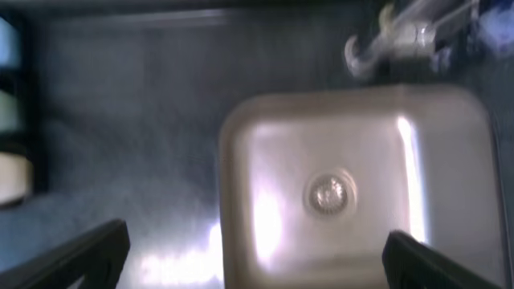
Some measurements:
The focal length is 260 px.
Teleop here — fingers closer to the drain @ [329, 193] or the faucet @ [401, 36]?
the drain
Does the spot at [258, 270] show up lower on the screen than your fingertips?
yes
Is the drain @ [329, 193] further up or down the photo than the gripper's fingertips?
up
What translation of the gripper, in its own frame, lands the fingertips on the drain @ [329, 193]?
right 0.107 m / down 0.174 m / forward 0.250 m
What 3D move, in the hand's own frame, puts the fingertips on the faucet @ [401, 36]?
right 0.196 m / up 0.040 m / forward 0.325 m
